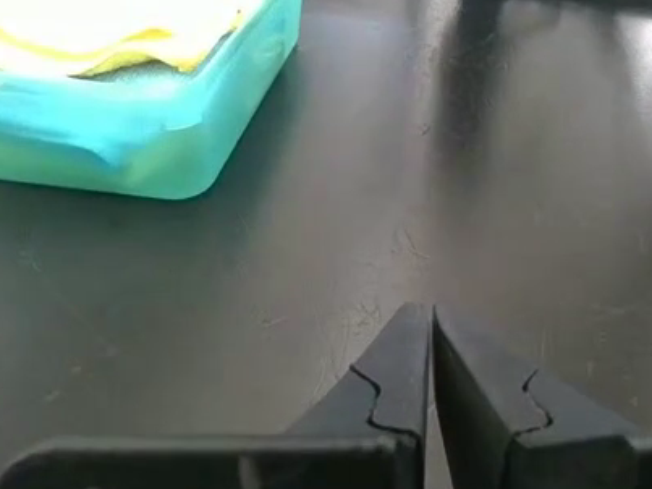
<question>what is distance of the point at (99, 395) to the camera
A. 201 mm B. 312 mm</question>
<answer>A.</answer>
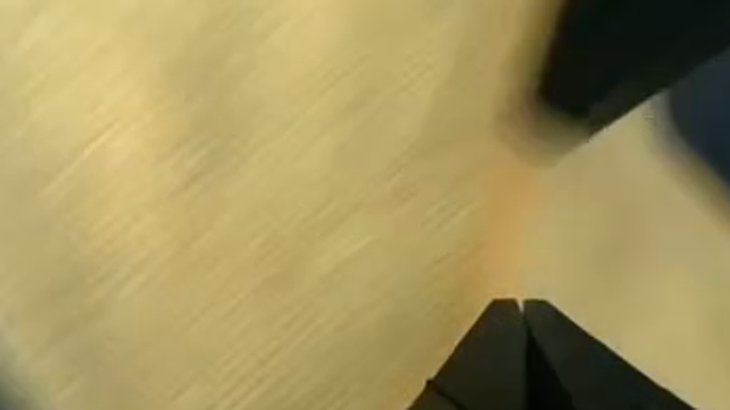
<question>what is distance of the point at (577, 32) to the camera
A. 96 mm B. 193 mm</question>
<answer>A.</answer>
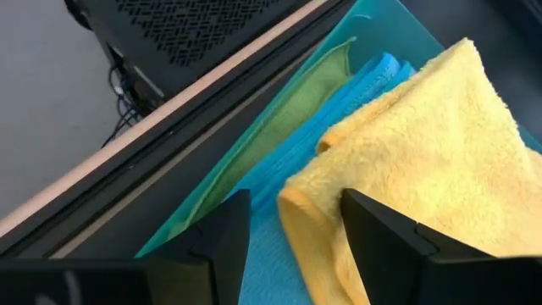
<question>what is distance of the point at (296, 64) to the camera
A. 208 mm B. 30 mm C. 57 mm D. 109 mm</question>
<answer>A.</answer>
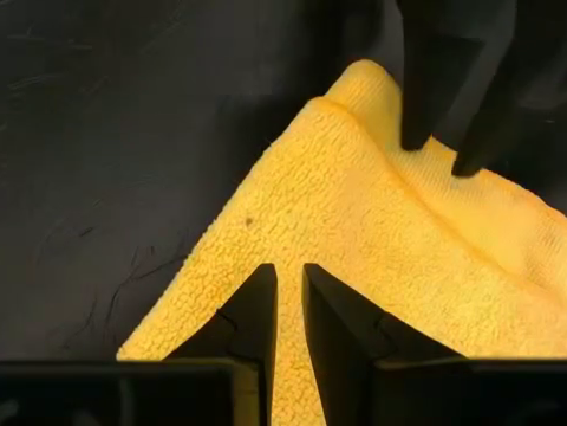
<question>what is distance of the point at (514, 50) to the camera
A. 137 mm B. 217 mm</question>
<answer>A.</answer>
